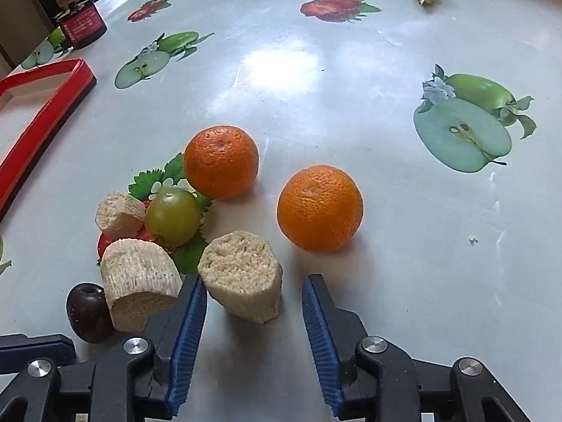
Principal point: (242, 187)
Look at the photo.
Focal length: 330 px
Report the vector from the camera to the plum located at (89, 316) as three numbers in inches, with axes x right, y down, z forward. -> -2.8, 2.0, 4.9
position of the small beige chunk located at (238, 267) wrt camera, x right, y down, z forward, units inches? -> -0.2, 0.9, 4.3
